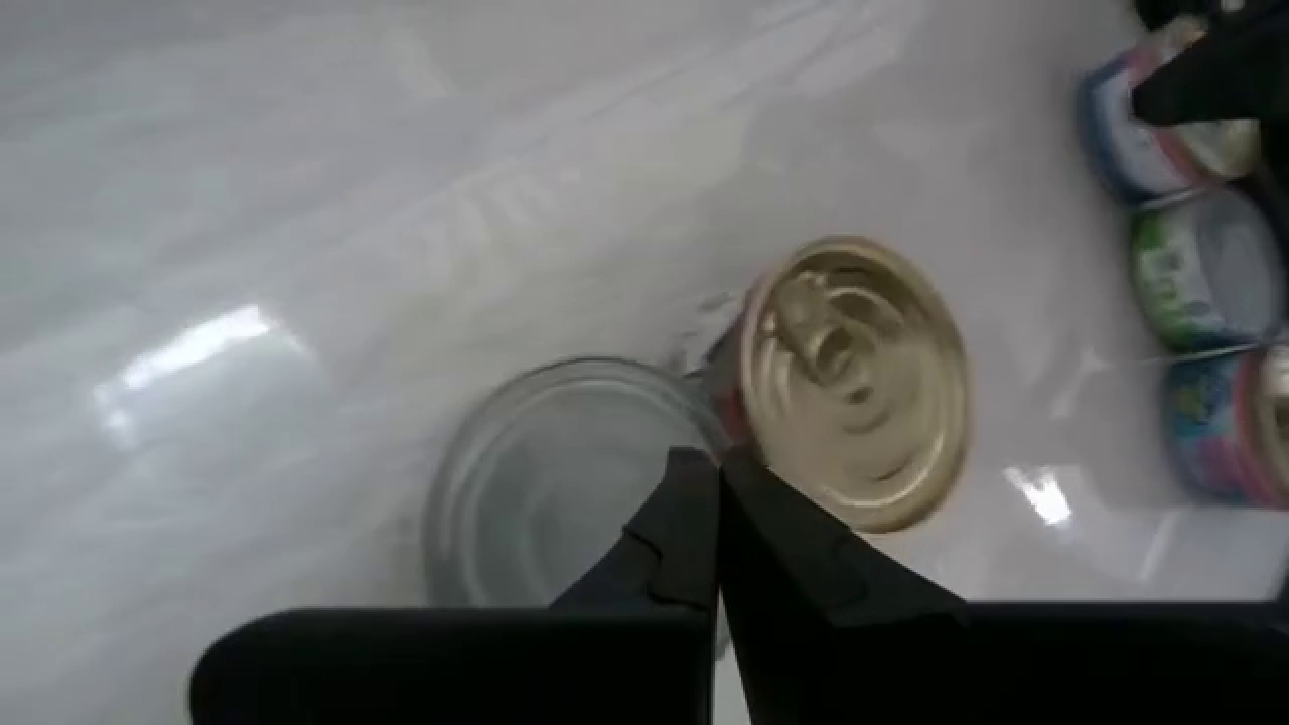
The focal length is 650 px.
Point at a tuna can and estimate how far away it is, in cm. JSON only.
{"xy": [1205, 252], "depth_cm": 32.8}
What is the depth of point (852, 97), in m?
0.271
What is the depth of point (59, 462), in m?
0.137
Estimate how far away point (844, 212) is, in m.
0.258
